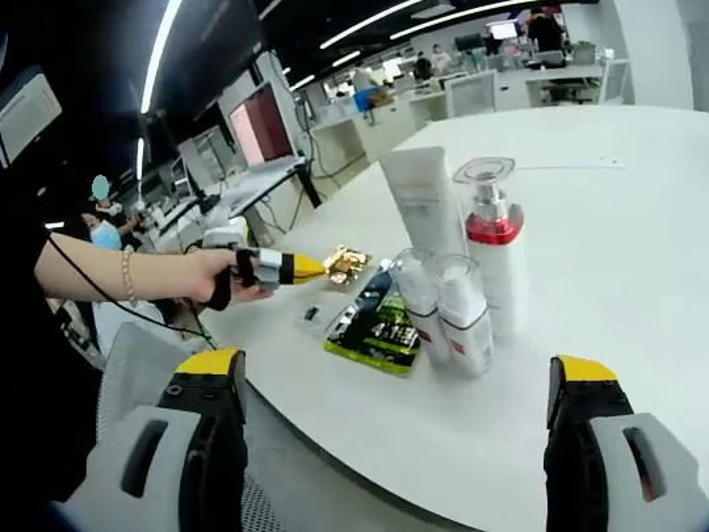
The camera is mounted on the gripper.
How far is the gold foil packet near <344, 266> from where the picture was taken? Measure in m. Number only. 0.402
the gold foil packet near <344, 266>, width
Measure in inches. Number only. 1.9
